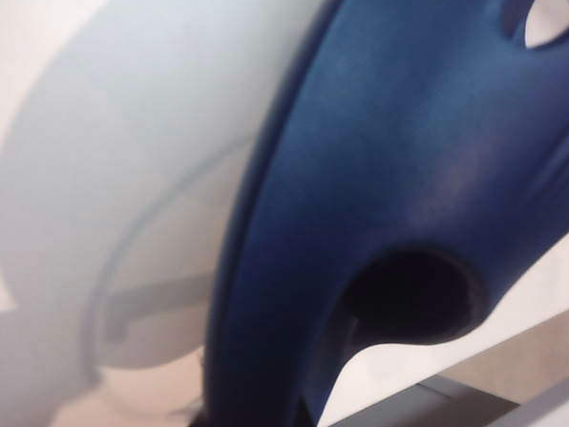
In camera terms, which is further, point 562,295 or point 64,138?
point 562,295

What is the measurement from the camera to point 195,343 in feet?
0.616

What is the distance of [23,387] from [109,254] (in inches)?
2.19

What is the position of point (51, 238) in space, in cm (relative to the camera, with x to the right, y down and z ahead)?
(-8.6, 0.9, 16.3)

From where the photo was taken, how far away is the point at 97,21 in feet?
0.550

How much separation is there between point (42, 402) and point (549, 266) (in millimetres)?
300

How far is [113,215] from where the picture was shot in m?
0.172

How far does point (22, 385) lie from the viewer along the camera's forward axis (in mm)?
160

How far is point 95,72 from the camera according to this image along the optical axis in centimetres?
16.8

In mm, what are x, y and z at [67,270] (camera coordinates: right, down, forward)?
(-81, 21, 165)

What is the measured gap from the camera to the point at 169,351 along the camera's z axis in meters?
0.183

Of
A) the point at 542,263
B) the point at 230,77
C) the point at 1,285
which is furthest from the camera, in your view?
the point at 542,263

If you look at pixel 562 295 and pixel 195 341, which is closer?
pixel 195 341

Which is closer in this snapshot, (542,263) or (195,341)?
(195,341)

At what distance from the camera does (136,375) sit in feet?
0.583

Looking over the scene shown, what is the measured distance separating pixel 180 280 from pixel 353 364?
4.09 inches

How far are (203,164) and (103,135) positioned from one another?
0.040 m

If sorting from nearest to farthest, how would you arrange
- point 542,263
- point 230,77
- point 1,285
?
point 1,285 → point 230,77 → point 542,263

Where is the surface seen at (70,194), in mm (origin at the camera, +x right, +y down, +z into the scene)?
(-80, -7, 166)

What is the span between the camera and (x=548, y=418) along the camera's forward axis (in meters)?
0.304

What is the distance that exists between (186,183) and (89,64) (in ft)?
0.186

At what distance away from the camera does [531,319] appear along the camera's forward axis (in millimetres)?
284

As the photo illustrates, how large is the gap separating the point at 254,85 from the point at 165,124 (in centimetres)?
4.3
